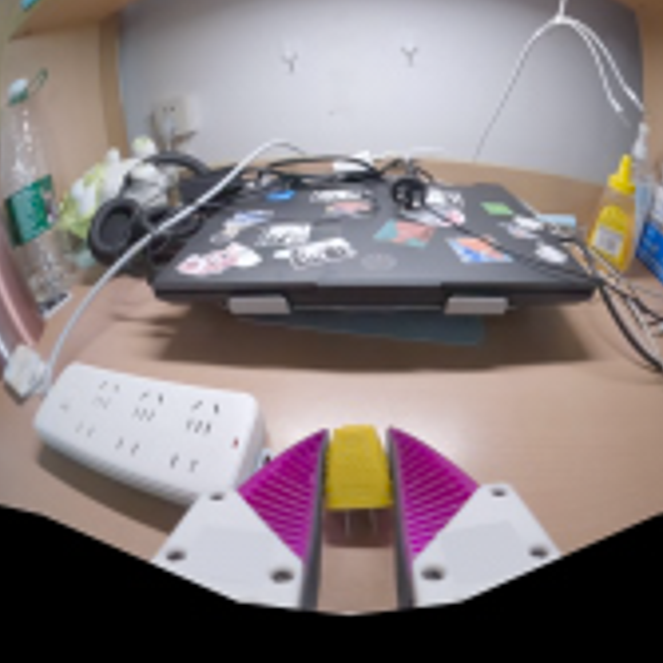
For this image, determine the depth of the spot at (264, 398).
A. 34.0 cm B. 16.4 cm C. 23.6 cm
C. 23.6 cm
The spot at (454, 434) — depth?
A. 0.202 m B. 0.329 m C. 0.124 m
A. 0.202 m
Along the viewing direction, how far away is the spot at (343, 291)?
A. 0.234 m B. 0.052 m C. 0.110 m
A. 0.234 m
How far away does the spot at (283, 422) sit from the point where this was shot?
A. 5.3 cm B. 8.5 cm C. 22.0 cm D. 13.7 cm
C. 22.0 cm
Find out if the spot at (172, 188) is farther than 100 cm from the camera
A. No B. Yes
A. No
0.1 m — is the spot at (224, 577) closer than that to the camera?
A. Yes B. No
A. Yes
